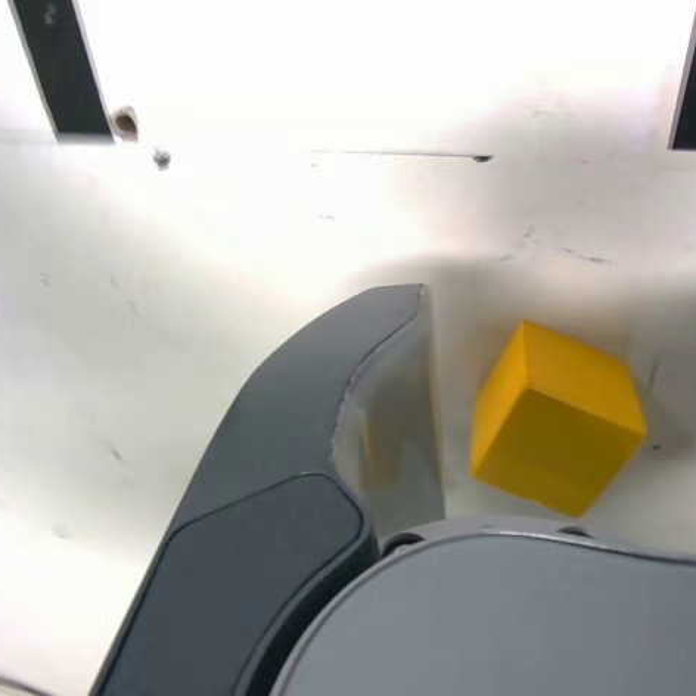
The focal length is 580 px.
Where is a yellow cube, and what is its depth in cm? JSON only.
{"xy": [558, 412], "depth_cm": 16.4}
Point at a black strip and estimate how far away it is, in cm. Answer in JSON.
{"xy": [47, 16], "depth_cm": 16.4}
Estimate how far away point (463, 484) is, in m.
0.23
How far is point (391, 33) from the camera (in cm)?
15.6
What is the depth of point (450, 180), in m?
0.17
